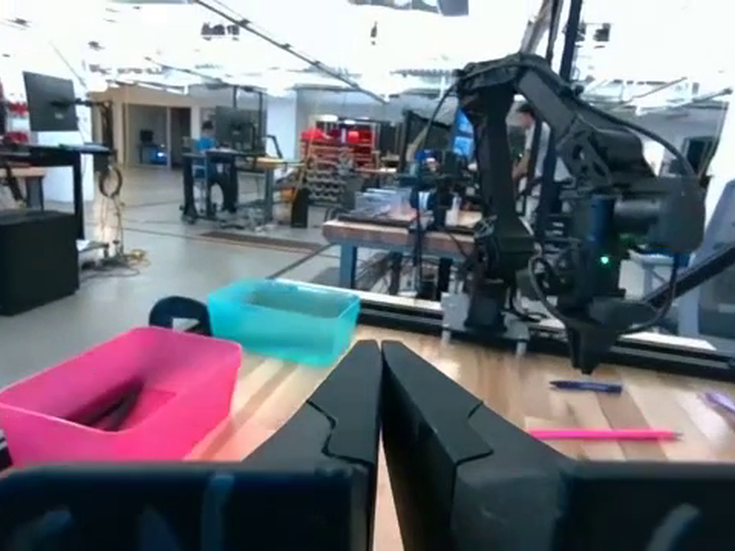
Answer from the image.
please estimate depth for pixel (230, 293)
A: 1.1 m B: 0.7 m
B
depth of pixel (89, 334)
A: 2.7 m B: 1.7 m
A
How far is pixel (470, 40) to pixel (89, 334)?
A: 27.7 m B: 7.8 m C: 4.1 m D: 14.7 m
C
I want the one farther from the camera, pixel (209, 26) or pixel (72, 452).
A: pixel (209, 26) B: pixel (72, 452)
A
